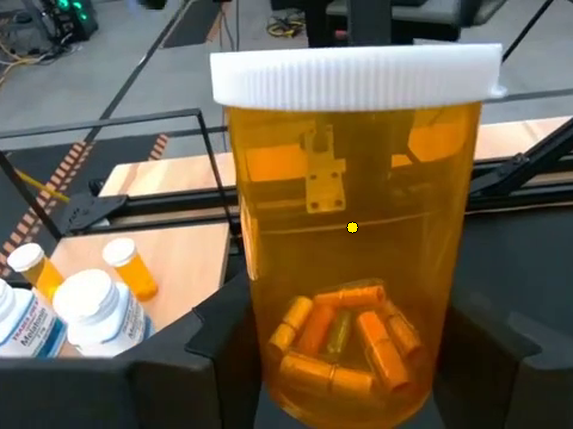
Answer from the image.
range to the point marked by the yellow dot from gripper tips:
0.046 m
